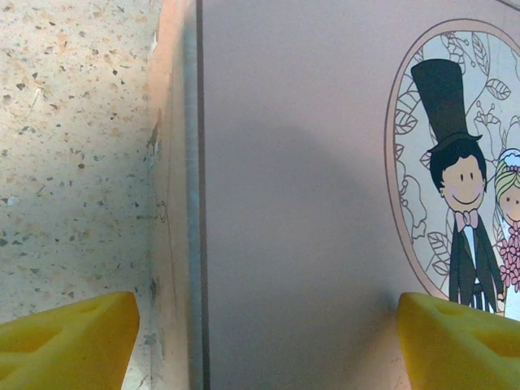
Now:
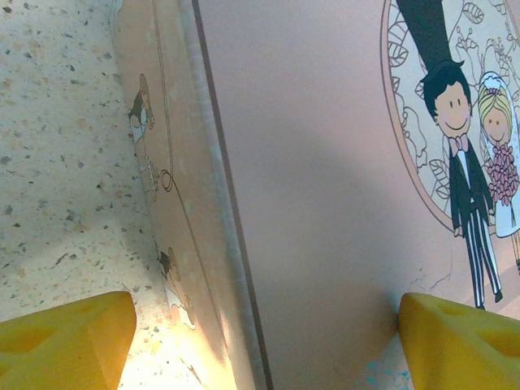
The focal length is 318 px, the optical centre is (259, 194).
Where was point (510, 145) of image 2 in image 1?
out of view
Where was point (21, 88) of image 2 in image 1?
[97, 235]
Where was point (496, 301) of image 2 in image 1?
out of view
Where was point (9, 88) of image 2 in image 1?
[88, 237]
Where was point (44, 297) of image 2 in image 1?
out of view
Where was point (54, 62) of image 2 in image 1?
[121, 203]
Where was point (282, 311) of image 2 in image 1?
out of view
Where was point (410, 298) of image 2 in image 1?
on the gripper
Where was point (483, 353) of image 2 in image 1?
on the gripper
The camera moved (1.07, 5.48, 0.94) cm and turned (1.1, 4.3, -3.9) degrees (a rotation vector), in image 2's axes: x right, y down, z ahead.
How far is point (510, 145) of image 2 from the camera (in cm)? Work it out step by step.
Match in image 1: out of view, so can't triangulate
Depth by eye ≈ 13.6 cm
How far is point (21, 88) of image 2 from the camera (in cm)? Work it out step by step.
Match in image 1: (97, 235)
Lens distortion: small
Without the rotation = (97, 235) rotated by (-1.1, -4.3, 3.9) degrees = (62, 231)
Shift in y = 231 - 88 = 143 px
Pixels from centre = 231 - 194 = 37 px
Depth = (focal length · move down - pixels from centre · move ahead) / shift = (318 · 5.48 - 37 · 0.94) / 143 = (1742.64 - 34.78) / 143 = 1707.86 / 143 = 11.9 cm
